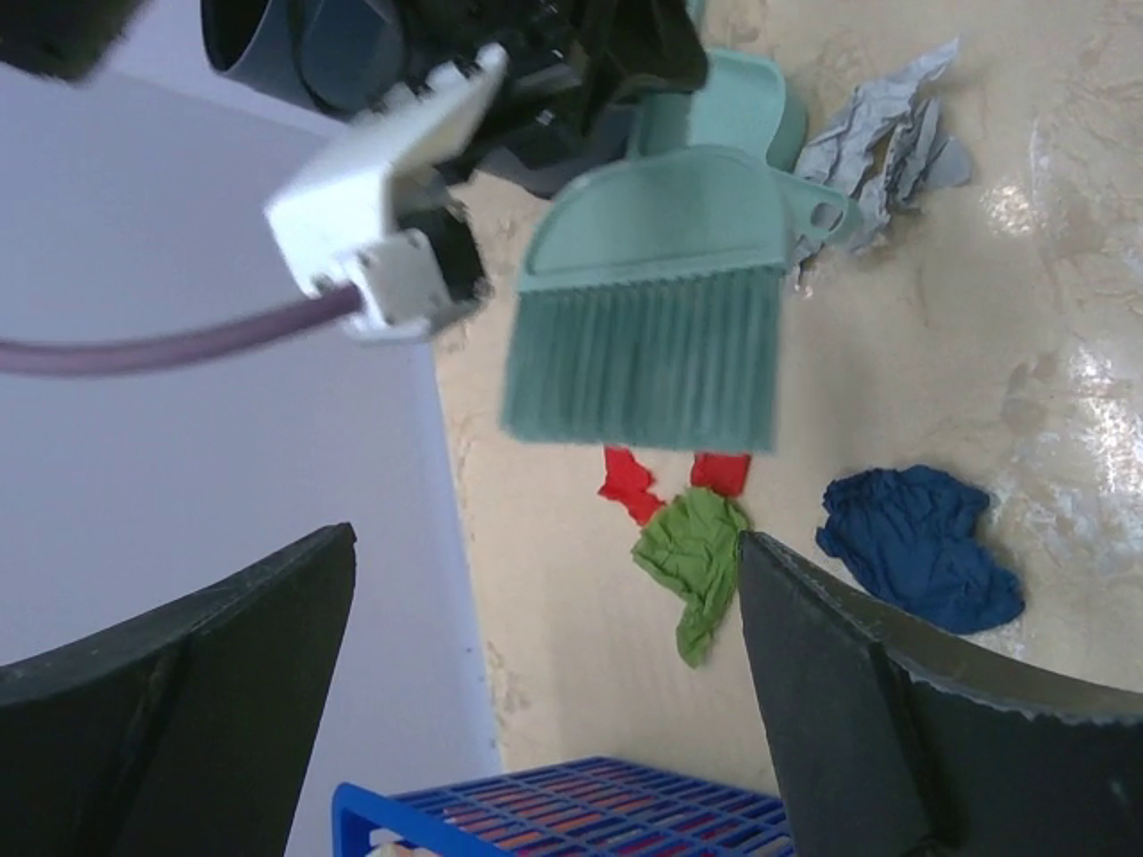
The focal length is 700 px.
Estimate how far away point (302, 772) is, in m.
0.12
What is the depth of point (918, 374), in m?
0.36
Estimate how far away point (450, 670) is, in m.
0.66
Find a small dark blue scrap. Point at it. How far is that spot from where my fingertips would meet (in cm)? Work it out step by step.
Where the fingertips would meet: pixel (544, 549), depth ≈ 14.8 cm
Small dark blue scrap: pixel (899, 527), depth ≈ 35.8 cm
Forward = object depth - fingertip depth = 35.8 - 14.8 = 21.0 cm
Right of the fingertips ≈ 17.2 cm
Down from the fingertips ≈ 2.4 cm
Total distance = √(forward² + right² + down²) = √(21.0² + 17.2² + 2.4²) = 27.3 cm
